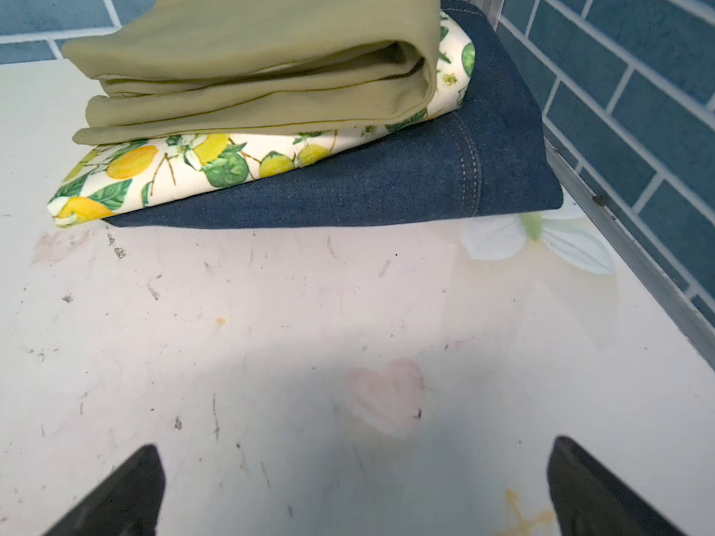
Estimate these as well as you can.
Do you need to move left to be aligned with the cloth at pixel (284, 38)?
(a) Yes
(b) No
(a) Yes
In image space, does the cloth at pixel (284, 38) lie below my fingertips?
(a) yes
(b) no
(b) no
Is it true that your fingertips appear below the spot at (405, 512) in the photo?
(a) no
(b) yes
(a) no
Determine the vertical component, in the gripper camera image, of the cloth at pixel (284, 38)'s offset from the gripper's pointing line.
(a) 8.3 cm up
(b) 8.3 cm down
(a) 8.3 cm up
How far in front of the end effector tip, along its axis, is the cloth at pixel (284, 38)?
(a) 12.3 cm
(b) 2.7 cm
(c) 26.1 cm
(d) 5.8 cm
(a) 12.3 cm
